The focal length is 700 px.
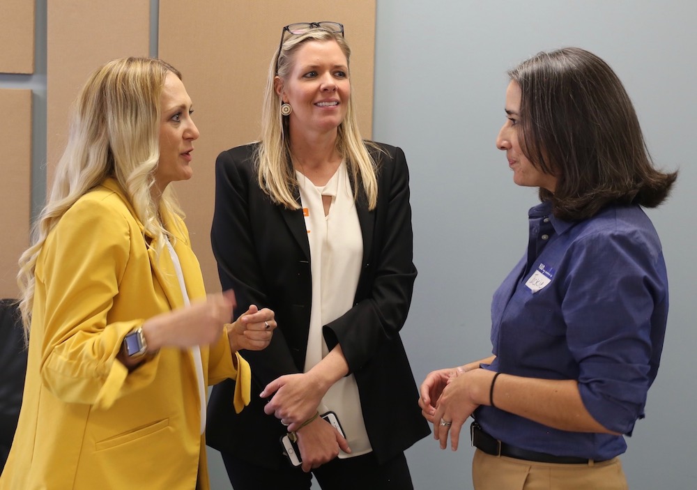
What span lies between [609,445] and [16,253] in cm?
239

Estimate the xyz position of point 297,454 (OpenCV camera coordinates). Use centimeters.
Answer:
(-15, 60, 200)

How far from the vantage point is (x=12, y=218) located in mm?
2863

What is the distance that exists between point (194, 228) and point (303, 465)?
129cm

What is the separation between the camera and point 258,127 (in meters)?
2.89

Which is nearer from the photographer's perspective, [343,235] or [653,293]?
[653,293]

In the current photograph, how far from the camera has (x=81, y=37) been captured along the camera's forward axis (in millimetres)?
2799

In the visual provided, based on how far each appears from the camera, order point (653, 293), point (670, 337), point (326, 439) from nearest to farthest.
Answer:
point (653, 293), point (326, 439), point (670, 337)

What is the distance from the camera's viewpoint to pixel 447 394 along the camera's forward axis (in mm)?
1635

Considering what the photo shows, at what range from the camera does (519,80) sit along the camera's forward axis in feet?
5.33

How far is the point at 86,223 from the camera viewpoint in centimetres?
145

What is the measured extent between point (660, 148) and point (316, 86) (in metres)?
1.48

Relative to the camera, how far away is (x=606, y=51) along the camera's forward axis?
9.00 feet

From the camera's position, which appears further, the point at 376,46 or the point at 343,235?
the point at 376,46

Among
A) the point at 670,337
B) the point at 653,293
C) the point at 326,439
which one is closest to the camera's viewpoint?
the point at 653,293

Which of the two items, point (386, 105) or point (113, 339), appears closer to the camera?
point (113, 339)

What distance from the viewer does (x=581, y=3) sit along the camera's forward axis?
8.98ft

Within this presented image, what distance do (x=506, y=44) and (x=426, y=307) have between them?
1.11 meters

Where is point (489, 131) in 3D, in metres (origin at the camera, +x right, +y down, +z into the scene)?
(0.57, -0.46, 2.85)

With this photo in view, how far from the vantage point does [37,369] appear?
1.53 m

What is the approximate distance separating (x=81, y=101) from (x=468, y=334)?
6.13 feet

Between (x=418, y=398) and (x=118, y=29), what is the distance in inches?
73.8

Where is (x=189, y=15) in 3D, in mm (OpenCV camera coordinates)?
(-639, -924, 2818)
